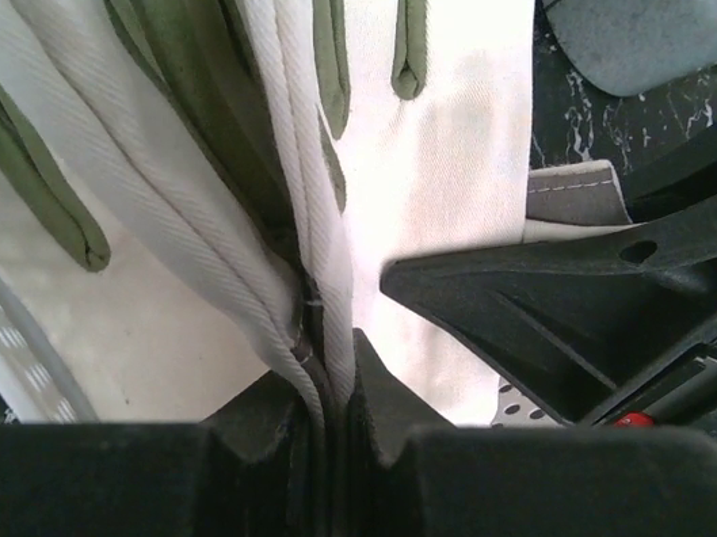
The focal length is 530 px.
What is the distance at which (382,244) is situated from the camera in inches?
7.15

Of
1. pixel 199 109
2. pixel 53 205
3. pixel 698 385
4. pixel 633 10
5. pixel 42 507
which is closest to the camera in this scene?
pixel 42 507

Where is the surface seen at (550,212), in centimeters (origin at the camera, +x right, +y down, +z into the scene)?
(5.8, -1.7, 16.2)

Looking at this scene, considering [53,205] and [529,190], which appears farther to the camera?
[53,205]

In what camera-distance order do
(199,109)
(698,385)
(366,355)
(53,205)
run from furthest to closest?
(53,205) → (698,385) → (366,355) → (199,109)

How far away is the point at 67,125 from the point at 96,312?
148mm

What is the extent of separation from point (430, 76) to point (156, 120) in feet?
0.34

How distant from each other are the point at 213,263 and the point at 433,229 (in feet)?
0.35

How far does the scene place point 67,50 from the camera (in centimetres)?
6.9

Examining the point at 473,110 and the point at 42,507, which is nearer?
the point at 42,507

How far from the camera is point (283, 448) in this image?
0.07 metres

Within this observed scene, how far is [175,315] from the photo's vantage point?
208mm

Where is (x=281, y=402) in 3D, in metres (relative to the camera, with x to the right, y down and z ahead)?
(-0.013, 0.023, 0.089)

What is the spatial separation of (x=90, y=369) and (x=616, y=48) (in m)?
0.39

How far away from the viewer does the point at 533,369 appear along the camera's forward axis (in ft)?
0.60

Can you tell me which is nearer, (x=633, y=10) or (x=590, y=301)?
(x=590, y=301)

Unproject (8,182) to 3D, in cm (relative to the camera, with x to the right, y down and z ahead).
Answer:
(-13.1, -3.2, 19.1)

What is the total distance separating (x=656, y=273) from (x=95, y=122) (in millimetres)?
134

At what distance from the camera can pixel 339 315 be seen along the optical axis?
97mm

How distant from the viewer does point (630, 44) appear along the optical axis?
0.37 m

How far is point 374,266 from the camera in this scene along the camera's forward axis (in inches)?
7.27

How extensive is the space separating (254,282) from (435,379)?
5.67 inches

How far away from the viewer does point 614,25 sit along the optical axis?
1.196 ft
